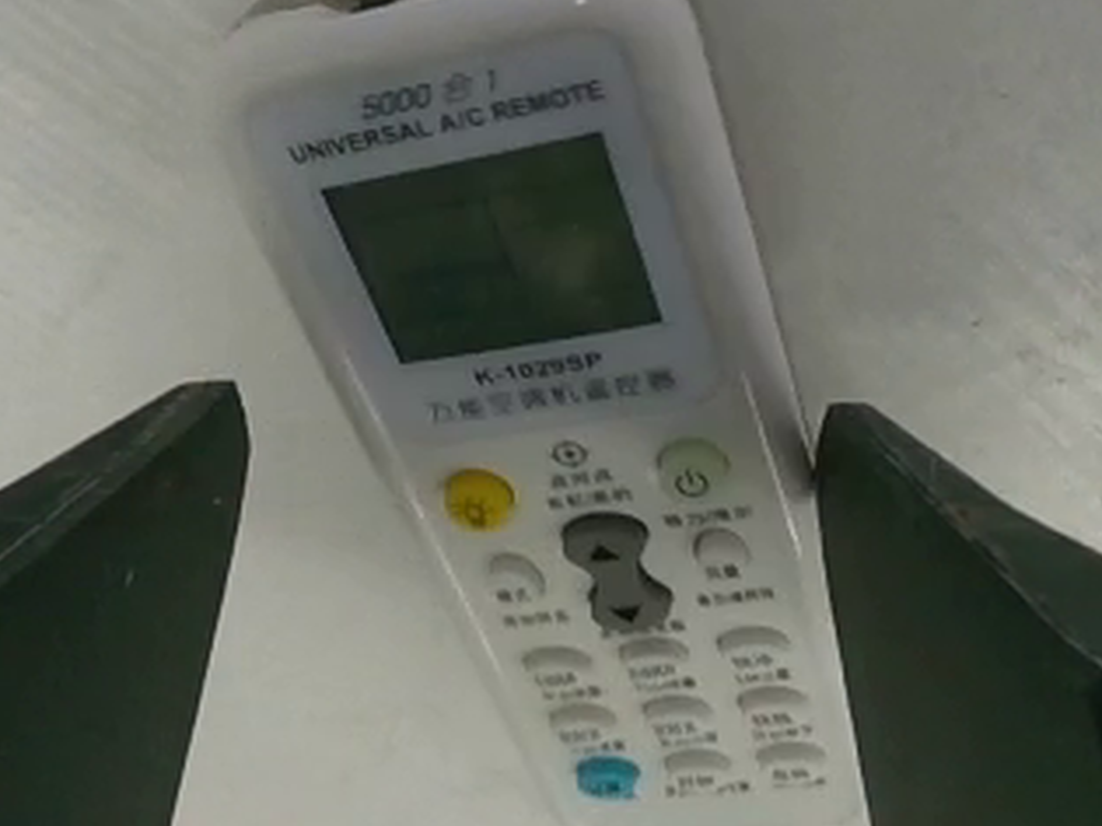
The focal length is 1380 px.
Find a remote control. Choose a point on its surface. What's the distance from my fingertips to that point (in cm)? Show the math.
Where the fingertips would meet: at (523, 426), depth ≈ 14.9 cm
Remote control: at (481, 145), depth ≈ 13.2 cm
Ahead = object depth − fingertip depth = 13.2 − 14.9 = -1.7 cm
Right of the fingertips ≈ -0.4 cm
Down from the fingertips ≈ -2.9 cm
Total distance = √(ahead² + right² + down²) = √((-1.7)² + (-0.4)² + (-2.9)²) = 3.4 cm
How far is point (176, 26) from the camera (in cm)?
15.2
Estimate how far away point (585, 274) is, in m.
0.14
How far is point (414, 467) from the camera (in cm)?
15.7
